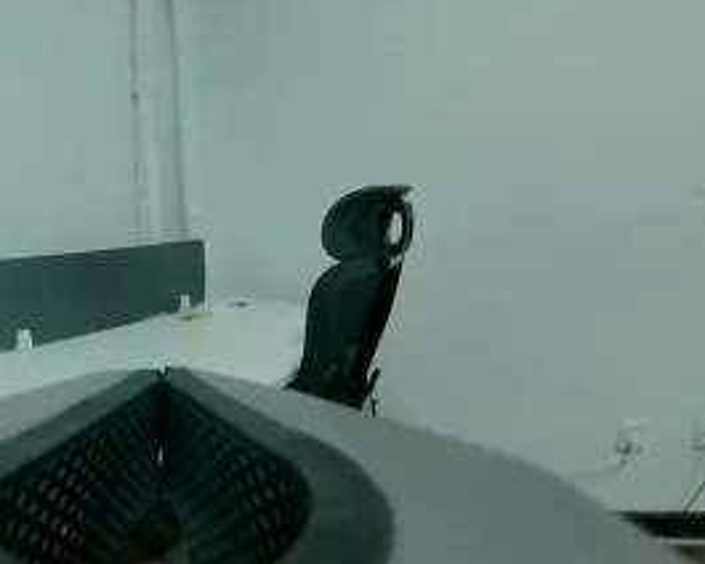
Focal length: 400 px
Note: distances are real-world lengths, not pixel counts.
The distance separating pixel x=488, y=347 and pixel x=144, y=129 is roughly 4.4 ft.
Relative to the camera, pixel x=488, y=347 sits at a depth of 4.6 ft.
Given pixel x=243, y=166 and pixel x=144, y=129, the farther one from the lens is pixel x=243, y=166.
